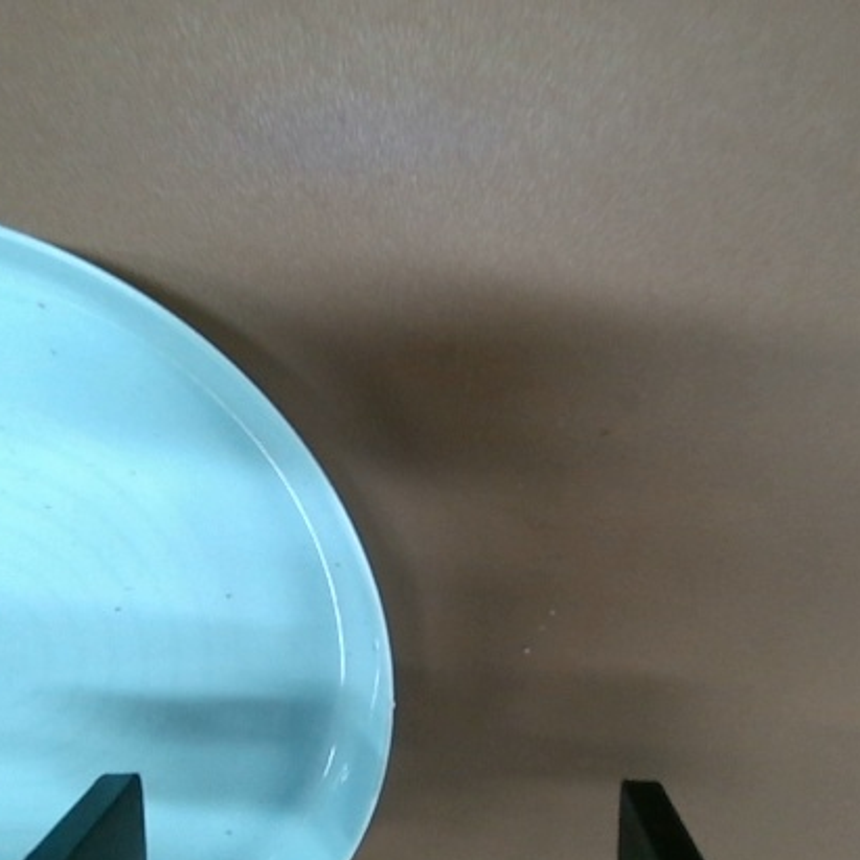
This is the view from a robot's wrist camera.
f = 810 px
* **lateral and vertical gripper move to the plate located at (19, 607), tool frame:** 8.0 centimeters left and 3.6 centimeters up
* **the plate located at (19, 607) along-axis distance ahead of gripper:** 1.5 centimeters
